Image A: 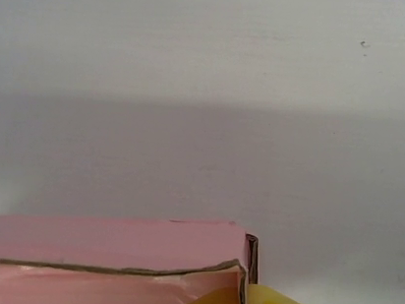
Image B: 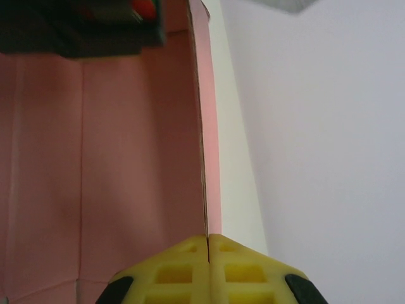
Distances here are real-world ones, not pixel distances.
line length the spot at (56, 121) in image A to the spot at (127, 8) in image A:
0.085 m
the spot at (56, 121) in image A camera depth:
0.235 m
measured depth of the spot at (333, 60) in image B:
0.442 m
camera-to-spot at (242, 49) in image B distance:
0.499 m
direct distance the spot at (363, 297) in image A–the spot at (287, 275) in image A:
0.039 m
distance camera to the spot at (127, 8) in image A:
0.252 m
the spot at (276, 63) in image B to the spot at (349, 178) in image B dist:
0.267 m
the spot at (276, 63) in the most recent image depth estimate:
0.482 m
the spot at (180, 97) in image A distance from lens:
0.230 m
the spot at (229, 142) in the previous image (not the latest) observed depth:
0.218 m
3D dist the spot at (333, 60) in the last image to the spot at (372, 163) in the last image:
0.204 m
